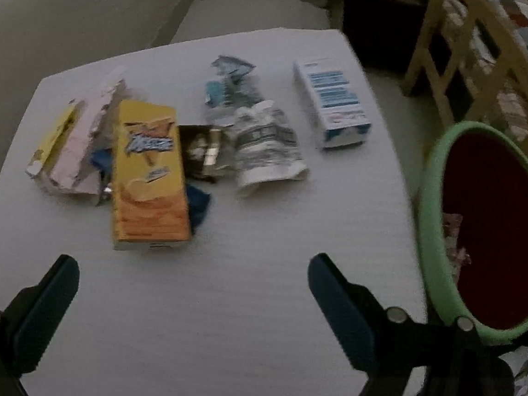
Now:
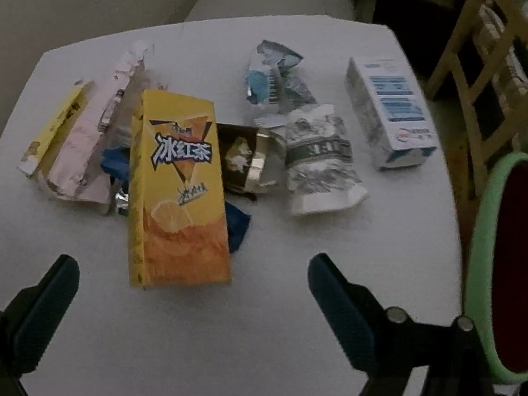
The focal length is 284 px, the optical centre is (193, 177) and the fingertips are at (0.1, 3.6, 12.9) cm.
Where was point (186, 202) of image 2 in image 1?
[153, 180]
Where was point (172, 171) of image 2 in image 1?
[142, 158]
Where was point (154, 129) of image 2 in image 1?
[128, 129]
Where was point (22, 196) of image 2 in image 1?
[28, 194]
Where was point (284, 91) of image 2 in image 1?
[237, 95]
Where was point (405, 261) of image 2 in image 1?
[351, 225]
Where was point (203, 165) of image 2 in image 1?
[167, 154]
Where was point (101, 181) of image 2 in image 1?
[93, 177]
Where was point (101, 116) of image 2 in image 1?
[91, 126]
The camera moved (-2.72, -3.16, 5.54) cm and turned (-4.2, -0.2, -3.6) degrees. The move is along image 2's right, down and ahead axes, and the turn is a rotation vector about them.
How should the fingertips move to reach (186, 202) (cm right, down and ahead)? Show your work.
In image 1: (153, 180)
Lens distortion: small
Corrected for the turn = (153, 180) rotated by (4.2, 0.2, 3.6) degrees = (154, 157)
Parallax in y = 157 - 202 = -45 px
Pixels from centre = 157 - 177 = -20 px
Depth = (focal length * move down - pixels from centre * move ahead) / parallax = (284 * (-3.16) - (-20) * 5.54) / (-45) = (-897.44 - (-110.8)) / (-45) = -786.64 / (-45) = 17.5 cm
Right of the camera = (x - centre x) * depth / focal length = (186 - 193) * 17.5 / 284 = -0.4 cm
Down from the camera = (y - centre y) * depth / focal length = (202 - 177) * 17.5 / 284 = 1.5 cm
Offset = (right, down, depth) - fingertips = (-0.4, 1.5, 17.5) - (0.1, 3.6, 12.9) = (-0.5, -2.1, 4.6) cm
Between the fingers? no
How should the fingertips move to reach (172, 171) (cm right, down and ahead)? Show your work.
In image 1: (142, 158)
Lens distortion: small
Corrected for the turn = (142, 158) rotated by (4.2, 0.2, 3.6) degrees = (145, 134)
Parallax in y = 134 - 171 = -37 px
Pixels from centre = 134 - 177 = -43 px
Depth = (focal length * move down - pixels from centre * move ahead) / parallax = (284 * (-3.16) - (-43) * 5.54) / (-37) = (-897.44 - (-238.22)) / (-37) = -659.22 / (-37) = 17.8 cm
Right of the camera = (x - centre x) * depth / focal length = (172 - 193) * 17.8 / 284 = -1.3 cm
Down from the camera = (y - centre y) * depth / focal length = (171 - 177) * 17.8 / 284 = -0.4 cm
Offset = (right, down, depth) - fingertips = (-1.3, -0.4, 17.8) - (0.1, 3.6, 12.9) = (-1.4, -4.0, 4.9) cm
Between the fingers? no
